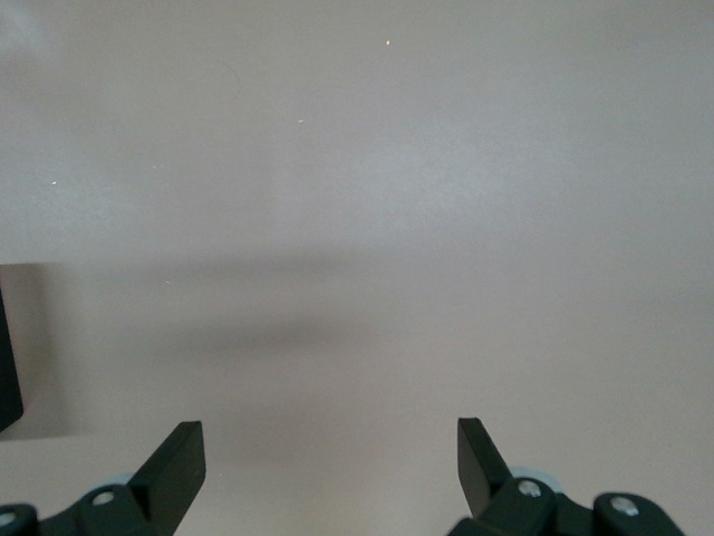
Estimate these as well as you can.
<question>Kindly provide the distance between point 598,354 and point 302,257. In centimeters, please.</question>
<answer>42.8 cm</answer>
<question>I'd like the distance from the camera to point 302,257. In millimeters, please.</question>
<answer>581 mm</answer>
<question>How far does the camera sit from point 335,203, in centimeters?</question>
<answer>57.1 cm</answer>
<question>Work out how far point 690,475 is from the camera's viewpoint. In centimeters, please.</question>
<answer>61.5 cm</answer>
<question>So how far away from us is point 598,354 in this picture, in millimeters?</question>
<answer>593 mm</answer>
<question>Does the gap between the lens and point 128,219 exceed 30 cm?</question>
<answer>yes</answer>
